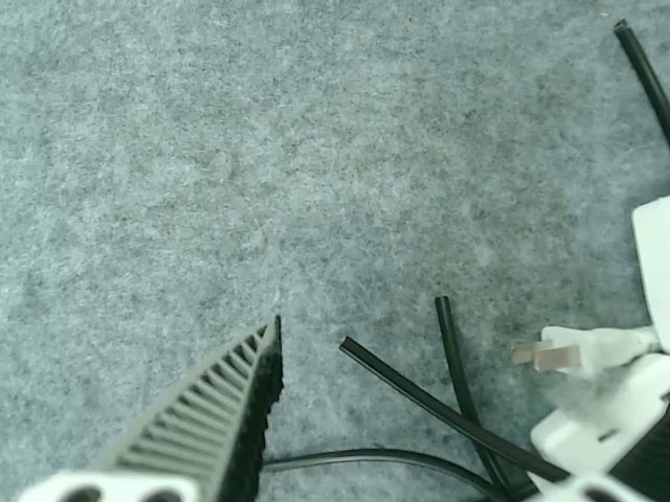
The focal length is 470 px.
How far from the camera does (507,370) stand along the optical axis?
0.157m

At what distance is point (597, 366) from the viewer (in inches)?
5.47

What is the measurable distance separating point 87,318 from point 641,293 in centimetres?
19.2

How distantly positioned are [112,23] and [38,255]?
98 mm

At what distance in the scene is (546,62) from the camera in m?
0.175

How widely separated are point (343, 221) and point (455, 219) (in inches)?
1.56

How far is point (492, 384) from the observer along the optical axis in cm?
15.7

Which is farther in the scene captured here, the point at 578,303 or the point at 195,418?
the point at 578,303

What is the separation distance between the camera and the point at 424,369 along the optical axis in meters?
0.159

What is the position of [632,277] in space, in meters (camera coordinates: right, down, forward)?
(0.101, 0.009, 0.160)

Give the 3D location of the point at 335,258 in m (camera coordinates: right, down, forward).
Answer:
(0.001, 0.002, 0.168)

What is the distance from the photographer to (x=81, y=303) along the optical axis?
17.1 cm

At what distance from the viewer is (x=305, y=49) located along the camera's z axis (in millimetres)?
183

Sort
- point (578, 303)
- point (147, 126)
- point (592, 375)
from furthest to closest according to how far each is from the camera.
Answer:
point (147, 126), point (578, 303), point (592, 375)

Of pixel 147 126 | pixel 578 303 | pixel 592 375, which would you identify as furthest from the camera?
pixel 147 126

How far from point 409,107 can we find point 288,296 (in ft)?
0.272

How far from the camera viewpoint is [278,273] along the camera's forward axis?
168 mm

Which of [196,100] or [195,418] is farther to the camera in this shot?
[196,100]

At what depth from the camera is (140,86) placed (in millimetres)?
185

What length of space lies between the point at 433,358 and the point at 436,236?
0.042 m

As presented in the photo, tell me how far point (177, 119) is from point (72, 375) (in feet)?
0.330

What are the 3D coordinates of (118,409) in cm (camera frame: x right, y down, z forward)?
(-7.4, 5.4, 16.4)
